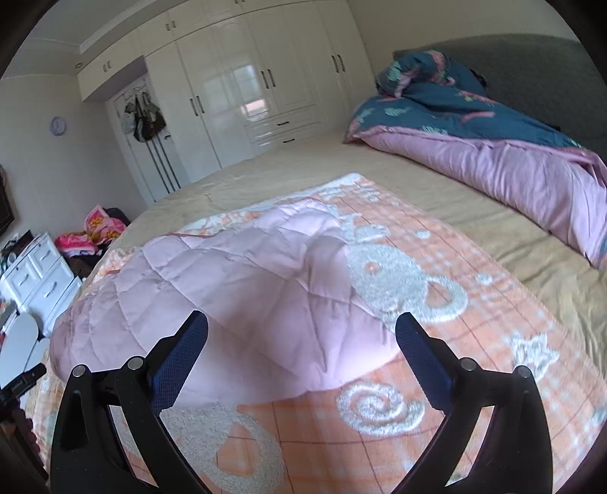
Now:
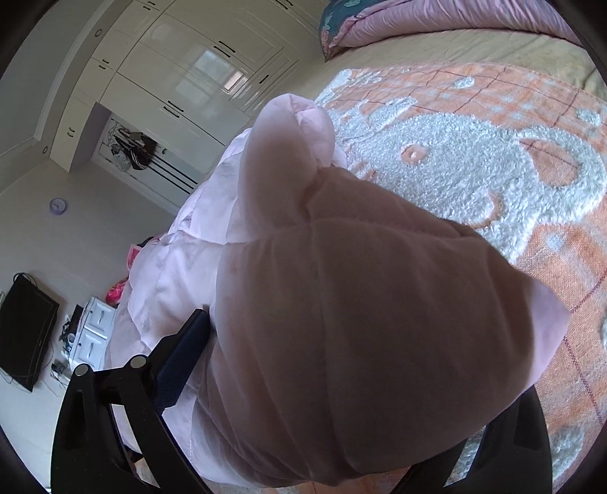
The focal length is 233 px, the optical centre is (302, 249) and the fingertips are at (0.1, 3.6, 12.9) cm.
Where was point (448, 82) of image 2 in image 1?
[415, 229]
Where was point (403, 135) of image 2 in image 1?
[371, 253]
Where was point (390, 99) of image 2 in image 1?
[374, 222]
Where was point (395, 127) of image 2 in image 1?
[369, 245]
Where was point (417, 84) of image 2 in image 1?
[396, 221]
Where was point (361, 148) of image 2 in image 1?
[344, 248]
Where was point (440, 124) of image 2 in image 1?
[394, 256]
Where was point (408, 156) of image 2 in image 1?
[368, 267]
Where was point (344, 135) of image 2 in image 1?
[337, 233]
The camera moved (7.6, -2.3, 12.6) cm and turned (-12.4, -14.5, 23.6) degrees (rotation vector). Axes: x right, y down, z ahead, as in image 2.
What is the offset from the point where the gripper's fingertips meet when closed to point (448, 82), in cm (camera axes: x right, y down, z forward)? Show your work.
In image 1: (415, 229)
Lens distortion: too large to triangulate
Depth ≈ 15.4 cm
Right of the camera ≈ 14.9 cm
Down from the camera ≈ -16.9 cm
Offset = (right, down, depth) − fingertips = (14.9, -16.9, 15.4) − (0.1, 3.6, 12.9) = (14.8, -20.5, 2.5) cm
If I closed now, would that point be between the fingertips? no
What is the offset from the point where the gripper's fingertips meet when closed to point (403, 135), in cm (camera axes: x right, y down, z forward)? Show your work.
In image 1: (371, 253)
Lens distortion: too large to triangulate
Depth ≈ 16.9 cm
Right of the camera ≈ 8.7 cm
Down from the camera ≈ -9.7 cm
Offset = (right, down, depth) − fingertips = (8.7, -9.7, 16.9) − (0.1, 3.6, 12.9) = (8.6, -13.3, 4.0) cm
If I closed now, would that point be between the fingertips? no
